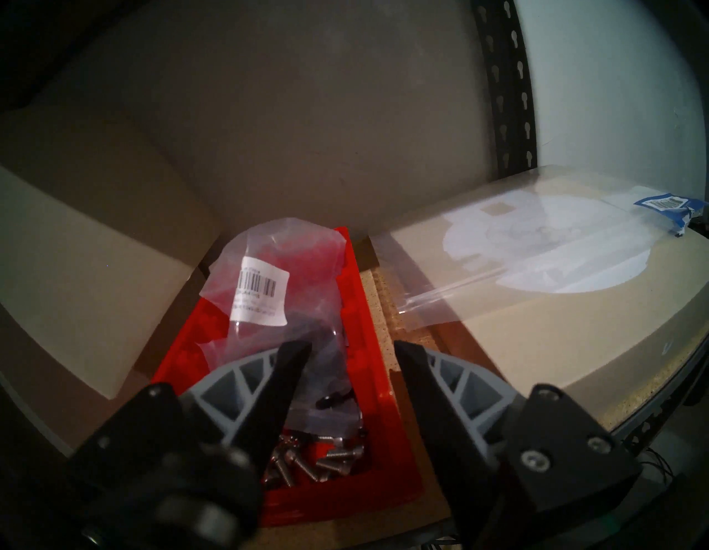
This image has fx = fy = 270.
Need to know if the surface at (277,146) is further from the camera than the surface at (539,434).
Yep
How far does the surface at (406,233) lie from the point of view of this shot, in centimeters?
22.9 cm
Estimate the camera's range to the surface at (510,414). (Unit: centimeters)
6.8 cm
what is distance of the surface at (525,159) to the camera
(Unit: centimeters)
33.6 cm
